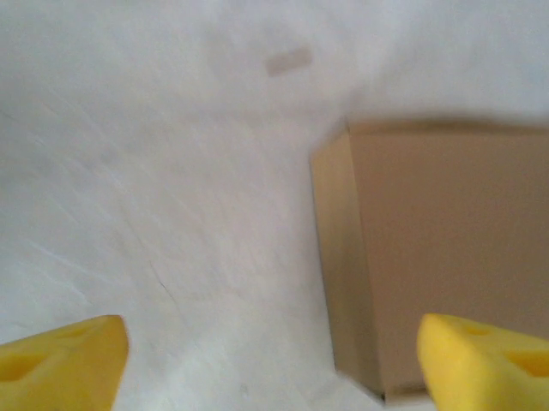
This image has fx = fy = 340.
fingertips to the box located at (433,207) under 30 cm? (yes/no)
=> Yes.
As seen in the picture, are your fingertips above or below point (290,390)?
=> Above.
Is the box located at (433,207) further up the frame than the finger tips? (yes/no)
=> Yes.
